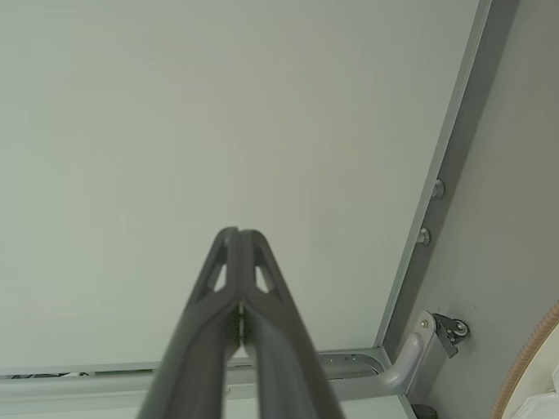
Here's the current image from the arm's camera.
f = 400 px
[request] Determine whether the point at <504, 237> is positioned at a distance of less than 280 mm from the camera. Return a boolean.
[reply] false
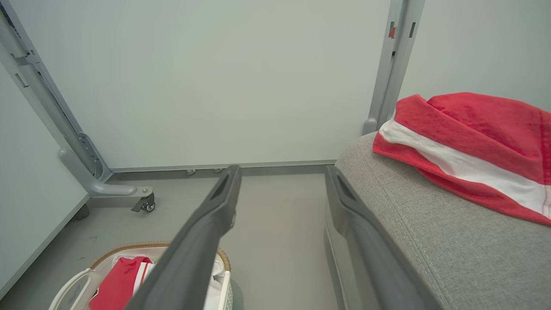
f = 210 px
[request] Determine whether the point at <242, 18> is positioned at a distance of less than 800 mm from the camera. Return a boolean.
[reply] true
